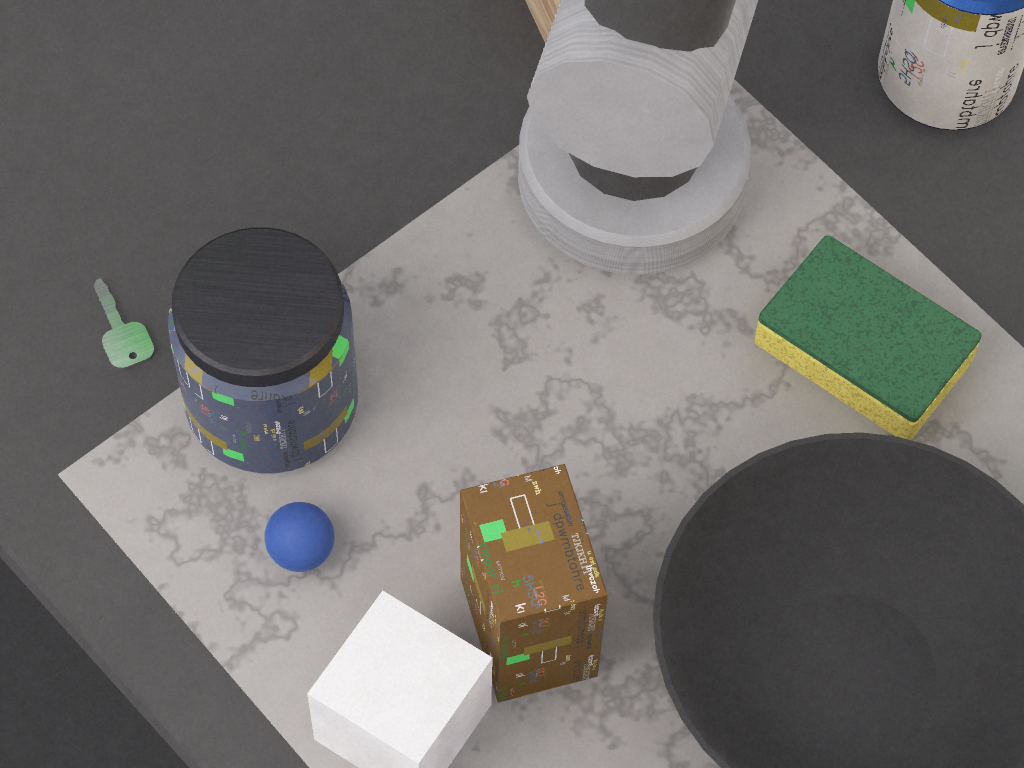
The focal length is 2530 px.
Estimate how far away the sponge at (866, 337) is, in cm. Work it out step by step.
True size ≈ 9.6 cm
Edges: (785, 283), (948, 391)
Apparent size = √((948 − 785)² + (391 − 283)²) = 196 px
Depth = focal length × true size ÷ apparent size = 2530 × 9.6 ÷ 196 = 123.9 cm
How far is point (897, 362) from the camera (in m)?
1.228
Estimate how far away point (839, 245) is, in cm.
125.9
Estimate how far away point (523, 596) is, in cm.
109.2
